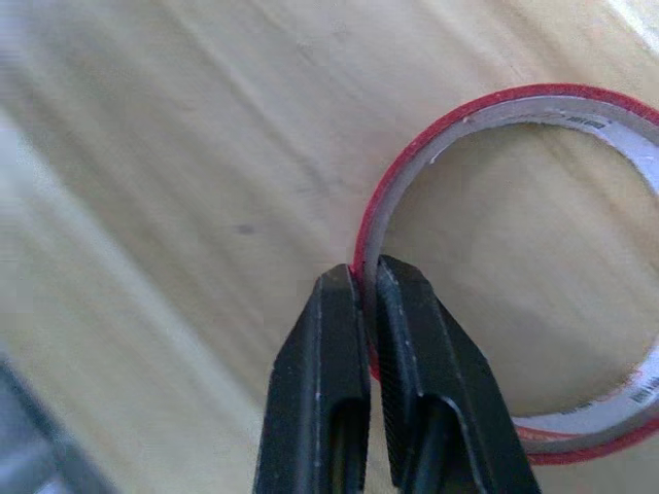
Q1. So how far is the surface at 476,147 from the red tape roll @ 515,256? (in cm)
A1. roughly 3.0 centimeters

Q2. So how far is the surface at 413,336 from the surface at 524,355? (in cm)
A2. roughly 5.6 centimeters

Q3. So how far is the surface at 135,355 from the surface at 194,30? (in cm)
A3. roughly 9.1 centimeters

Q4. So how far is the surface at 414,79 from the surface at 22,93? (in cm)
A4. roughly 11.2 centimeters

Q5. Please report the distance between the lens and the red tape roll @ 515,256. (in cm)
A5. roughly 10.4 centimeters

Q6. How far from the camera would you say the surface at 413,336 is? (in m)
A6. roughly 0.067 meters

